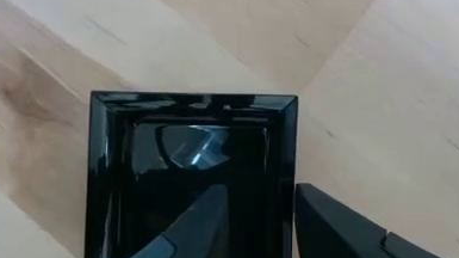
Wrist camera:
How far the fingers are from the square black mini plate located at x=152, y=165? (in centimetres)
I'd put it at 4.1 cm.
